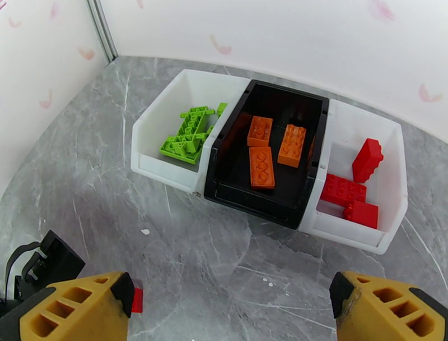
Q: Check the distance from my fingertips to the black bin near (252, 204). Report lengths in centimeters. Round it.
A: 18 centimeters
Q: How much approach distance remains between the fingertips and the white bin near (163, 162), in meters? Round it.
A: 0.22 meters
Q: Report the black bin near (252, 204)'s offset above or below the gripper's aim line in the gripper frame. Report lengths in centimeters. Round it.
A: 7 centimeters down
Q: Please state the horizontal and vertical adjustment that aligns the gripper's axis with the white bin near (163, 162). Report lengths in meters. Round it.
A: 0.09 meters to the left and 0.04 meters down
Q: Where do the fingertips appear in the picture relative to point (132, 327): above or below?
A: above
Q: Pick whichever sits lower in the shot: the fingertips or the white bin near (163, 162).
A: the fingertips
